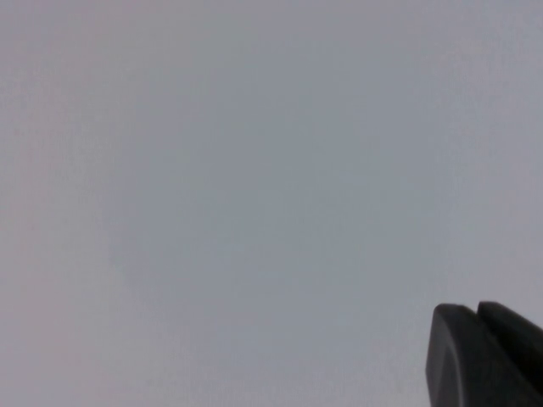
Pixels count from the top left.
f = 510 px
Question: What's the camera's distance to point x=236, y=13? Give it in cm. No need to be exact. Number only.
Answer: 33

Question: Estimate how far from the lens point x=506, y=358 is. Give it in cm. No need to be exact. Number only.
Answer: 9

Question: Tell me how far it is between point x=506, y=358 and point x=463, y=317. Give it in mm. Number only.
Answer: 15

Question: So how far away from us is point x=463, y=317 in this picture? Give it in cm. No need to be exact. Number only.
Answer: 10

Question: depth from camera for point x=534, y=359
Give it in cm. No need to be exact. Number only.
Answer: 9

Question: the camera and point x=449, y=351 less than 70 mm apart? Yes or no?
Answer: no

